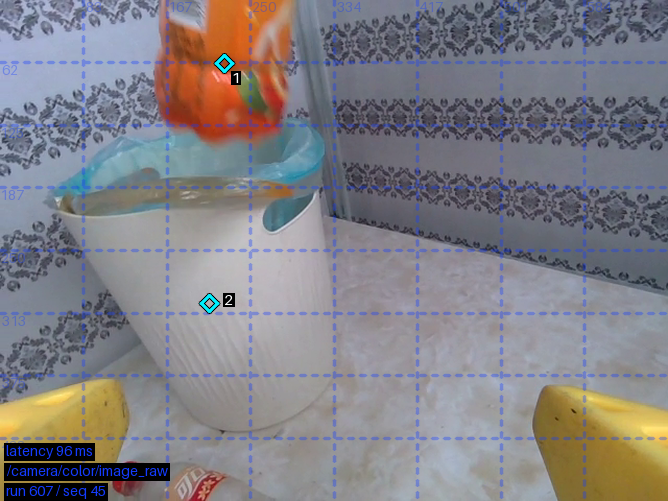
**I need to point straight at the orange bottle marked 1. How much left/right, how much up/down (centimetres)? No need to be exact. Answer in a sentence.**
To face the orange bottle marked 1 head-on, the hand should translate 4 cm to the left and 7 cm up.

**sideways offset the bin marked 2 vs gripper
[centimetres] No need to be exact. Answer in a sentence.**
Laterally, the bin marked 2 lies away from the gripper tips by 11 cm to the left.

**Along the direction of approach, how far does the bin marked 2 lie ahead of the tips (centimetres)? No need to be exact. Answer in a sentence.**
In the pointing direction, the distance still to close between the jaws and the bin marked 2 is 24 cm.

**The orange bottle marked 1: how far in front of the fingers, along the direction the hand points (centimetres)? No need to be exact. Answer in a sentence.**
Along the gripper's pointing direction, the orange bottle marked 1 lies ahead of the fingertips by 12 cm.

